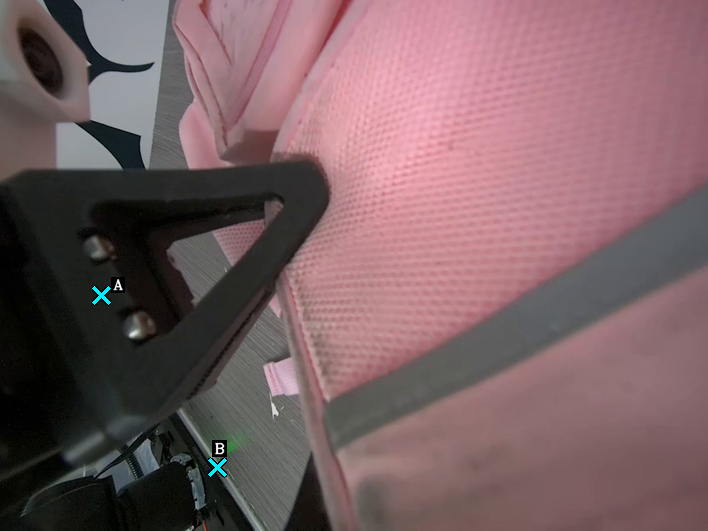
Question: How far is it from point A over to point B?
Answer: 0.310 m

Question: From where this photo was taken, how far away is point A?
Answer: 0.069 m

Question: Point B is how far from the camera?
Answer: 0.302 m

